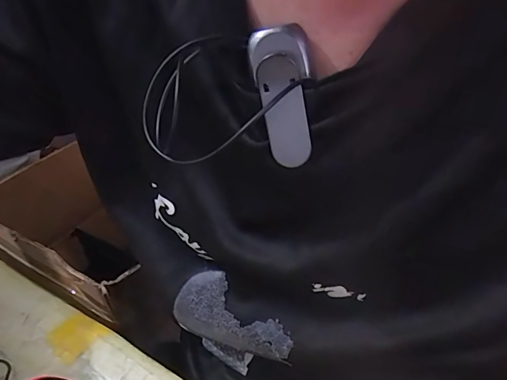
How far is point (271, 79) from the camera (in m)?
0.163
